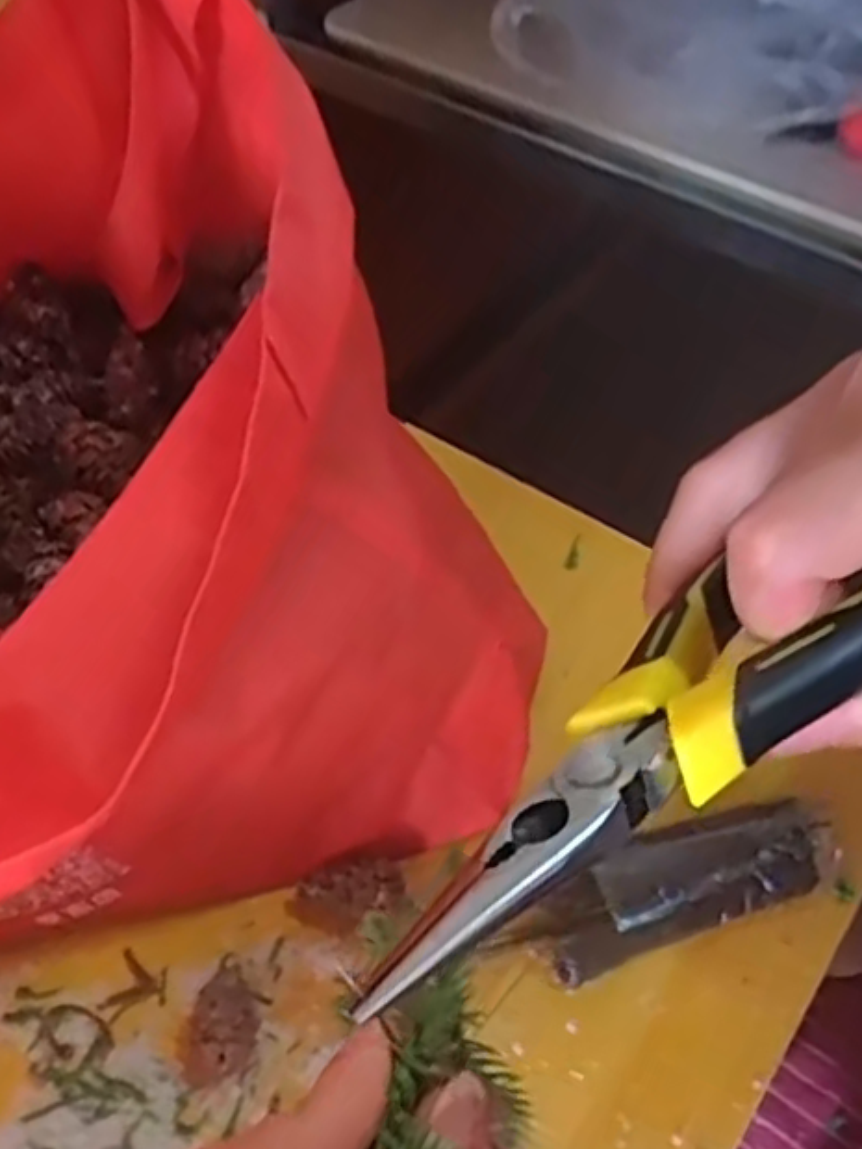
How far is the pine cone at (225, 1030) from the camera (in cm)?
36.1
